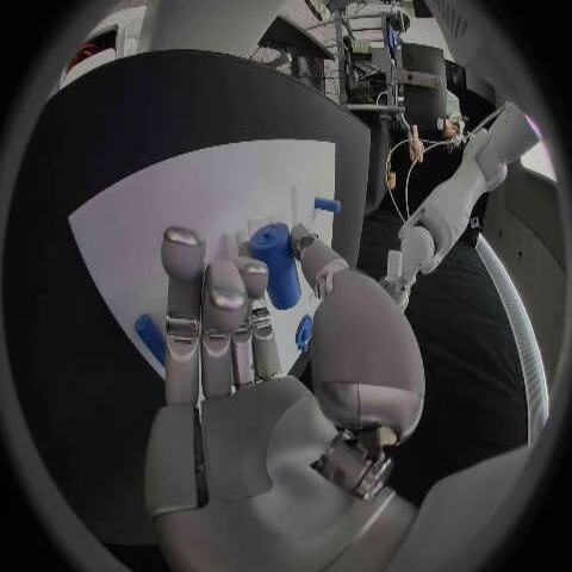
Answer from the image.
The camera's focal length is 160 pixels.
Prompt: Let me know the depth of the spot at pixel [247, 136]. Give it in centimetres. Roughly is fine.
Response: around 13 cm

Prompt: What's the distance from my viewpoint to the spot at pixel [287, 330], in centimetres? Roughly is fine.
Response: around 31 cm

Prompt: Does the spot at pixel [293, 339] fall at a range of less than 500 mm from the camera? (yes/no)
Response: yes

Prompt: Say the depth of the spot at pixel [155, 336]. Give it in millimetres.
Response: around 99 mm

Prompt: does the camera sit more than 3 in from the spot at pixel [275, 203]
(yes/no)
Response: yes

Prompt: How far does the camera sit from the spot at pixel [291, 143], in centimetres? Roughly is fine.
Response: around 17 cm

